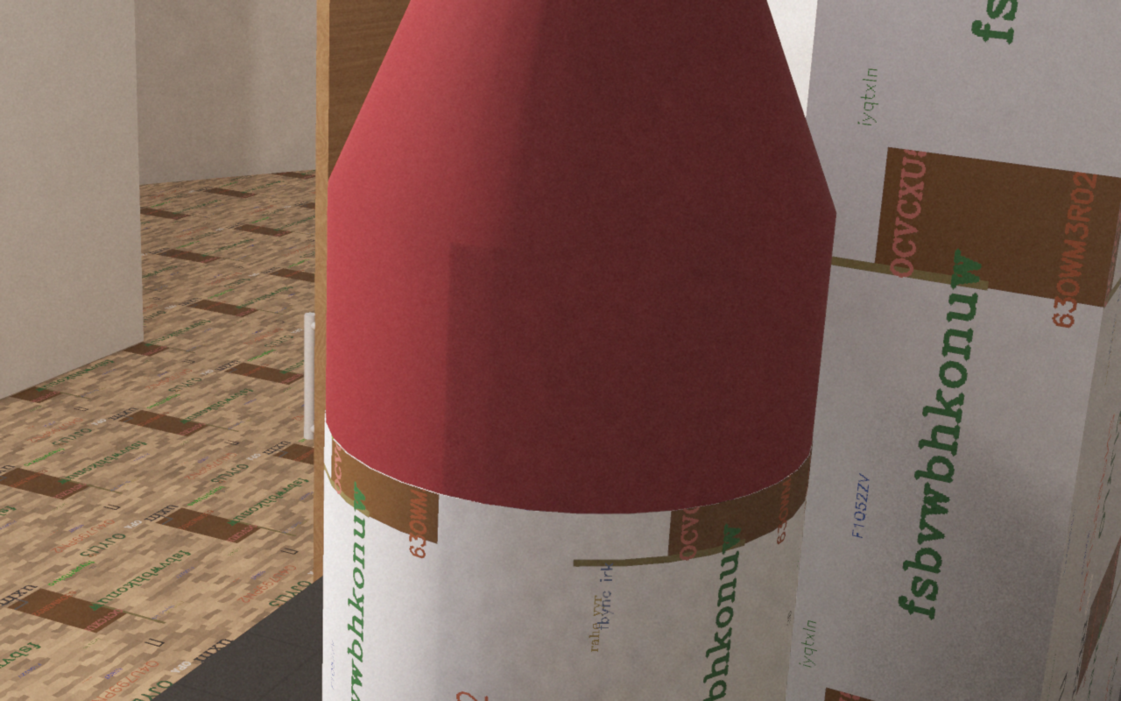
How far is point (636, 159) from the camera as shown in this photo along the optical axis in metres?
0.209

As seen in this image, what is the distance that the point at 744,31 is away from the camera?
0.720ft

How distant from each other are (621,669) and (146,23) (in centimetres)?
373.7

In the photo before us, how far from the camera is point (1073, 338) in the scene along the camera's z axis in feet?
0.860

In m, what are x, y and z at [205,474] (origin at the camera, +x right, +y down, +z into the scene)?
(-0.479, 0.167, 2.180)

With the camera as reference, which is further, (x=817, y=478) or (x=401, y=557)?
(x=817, y=478)

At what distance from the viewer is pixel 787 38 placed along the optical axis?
24.42 inches

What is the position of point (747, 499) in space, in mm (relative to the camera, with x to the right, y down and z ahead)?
(26, 21, 227)

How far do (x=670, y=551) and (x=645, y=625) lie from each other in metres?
0.011

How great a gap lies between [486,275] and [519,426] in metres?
0.021

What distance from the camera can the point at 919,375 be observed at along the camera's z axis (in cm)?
27.5

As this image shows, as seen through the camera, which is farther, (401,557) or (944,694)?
(944,694)

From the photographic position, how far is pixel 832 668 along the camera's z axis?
0.974ft

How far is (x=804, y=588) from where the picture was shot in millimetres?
295

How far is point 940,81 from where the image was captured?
261mm

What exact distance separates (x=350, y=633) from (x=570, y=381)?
58mm

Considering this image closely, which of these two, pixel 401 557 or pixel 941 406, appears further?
pixel 941 406

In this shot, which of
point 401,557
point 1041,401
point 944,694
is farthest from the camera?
point 944,694

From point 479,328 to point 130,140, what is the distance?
8.163 ft

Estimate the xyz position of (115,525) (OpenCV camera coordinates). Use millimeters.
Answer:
(-554, 217, 2010)

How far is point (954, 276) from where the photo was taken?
268 millimetres

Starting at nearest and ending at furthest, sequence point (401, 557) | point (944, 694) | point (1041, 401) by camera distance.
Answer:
point (401, 557), point (1041, 401), point (944, 694)

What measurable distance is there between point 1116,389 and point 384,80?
155 millimetres
